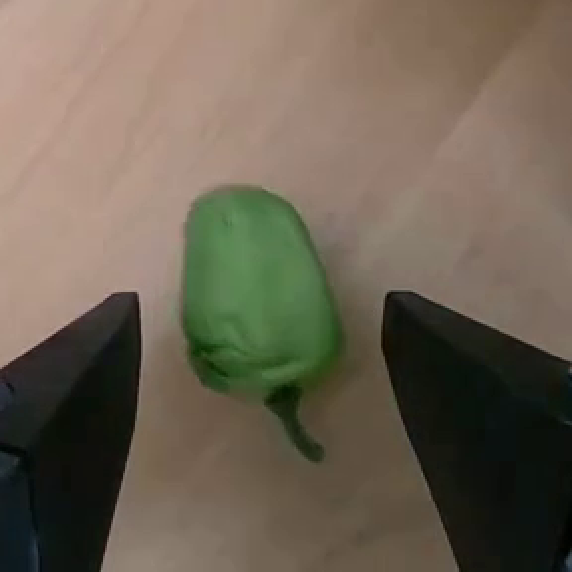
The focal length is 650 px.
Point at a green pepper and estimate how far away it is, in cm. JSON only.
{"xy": [259, 302], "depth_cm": 10.2}
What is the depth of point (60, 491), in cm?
6.6
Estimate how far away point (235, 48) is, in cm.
13.6
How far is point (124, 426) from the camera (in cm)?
9.3
